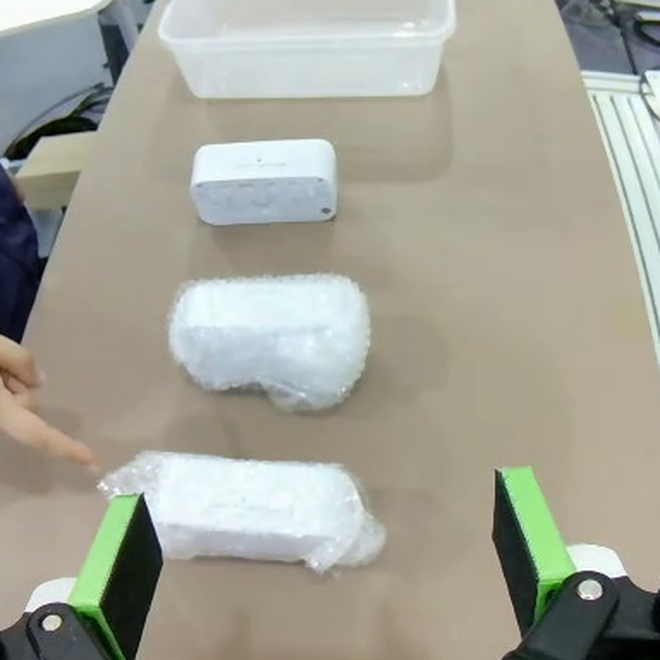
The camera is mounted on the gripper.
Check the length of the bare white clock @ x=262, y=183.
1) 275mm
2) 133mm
2) 133mm
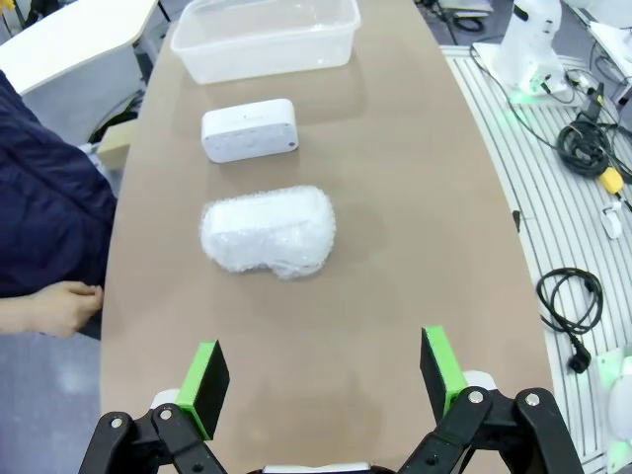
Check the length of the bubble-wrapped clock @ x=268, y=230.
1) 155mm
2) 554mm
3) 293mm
1) 155mm
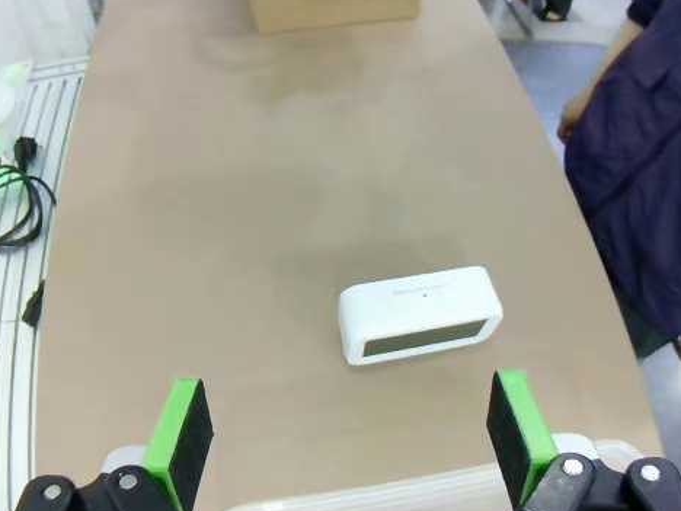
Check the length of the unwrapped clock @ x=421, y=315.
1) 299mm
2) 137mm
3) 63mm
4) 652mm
2) 137mm
